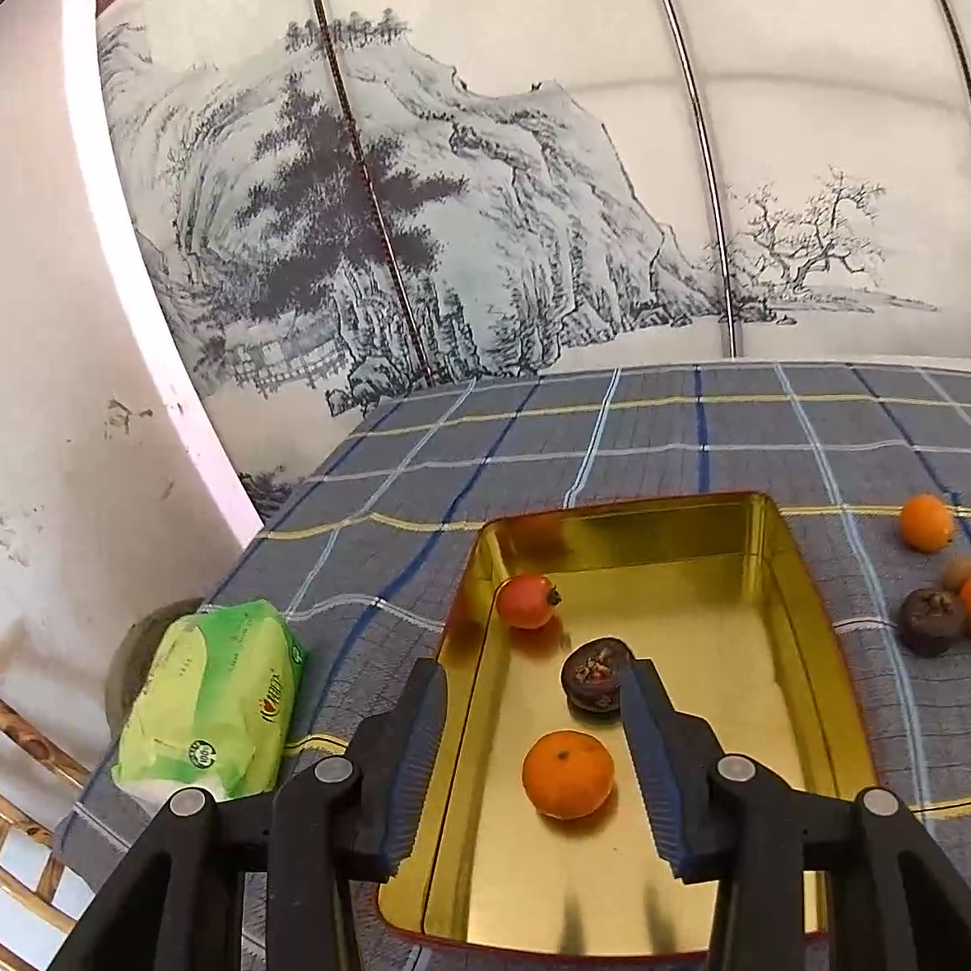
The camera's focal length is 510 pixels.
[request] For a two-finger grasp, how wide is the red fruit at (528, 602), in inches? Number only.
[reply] 1.5
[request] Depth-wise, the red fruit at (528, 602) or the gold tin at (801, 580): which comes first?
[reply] gold tin
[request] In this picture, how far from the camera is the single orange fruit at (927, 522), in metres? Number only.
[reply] 0.251
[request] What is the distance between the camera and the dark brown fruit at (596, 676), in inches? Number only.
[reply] 9.2
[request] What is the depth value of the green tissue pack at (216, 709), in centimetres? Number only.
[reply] 21.8
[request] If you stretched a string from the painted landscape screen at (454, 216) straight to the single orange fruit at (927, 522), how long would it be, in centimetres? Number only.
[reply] 70.4
